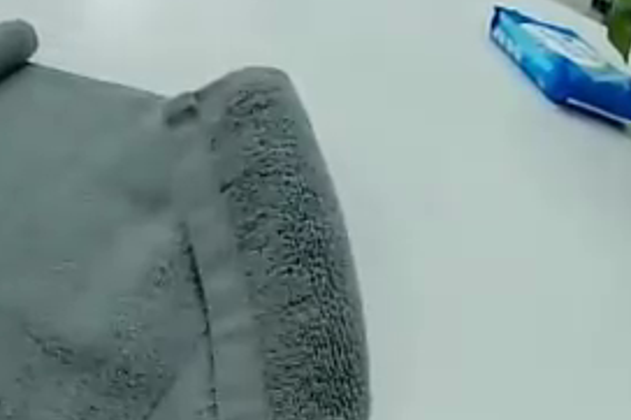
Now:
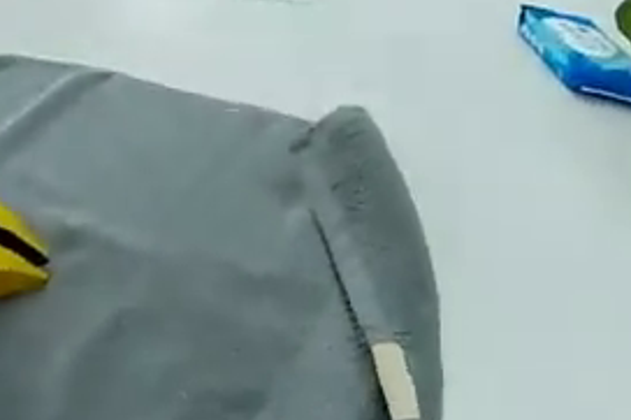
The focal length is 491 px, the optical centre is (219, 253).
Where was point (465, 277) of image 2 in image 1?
[416, 337]
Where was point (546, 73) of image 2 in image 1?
[523, 82]
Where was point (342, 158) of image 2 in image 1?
[233, 142]
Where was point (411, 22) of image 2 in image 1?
[364, 14]
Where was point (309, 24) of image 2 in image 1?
[240, 5]
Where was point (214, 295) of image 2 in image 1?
[10, 340]
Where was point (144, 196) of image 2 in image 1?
out of view
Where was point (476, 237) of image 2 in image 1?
[436, 276]
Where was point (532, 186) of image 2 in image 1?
[513, 209]
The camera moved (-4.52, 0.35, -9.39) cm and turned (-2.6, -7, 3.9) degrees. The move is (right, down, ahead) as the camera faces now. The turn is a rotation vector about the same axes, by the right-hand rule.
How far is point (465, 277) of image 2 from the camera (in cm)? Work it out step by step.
In image 1: (416, 337)
Lens distortion: too large to triangulate
Depth by eye ~ 24.5 cm
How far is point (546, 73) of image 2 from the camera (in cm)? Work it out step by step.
In image 1: (523, 82)
Lens distortion: too large to triangulate
Depth by eye ~ 39.5 cm
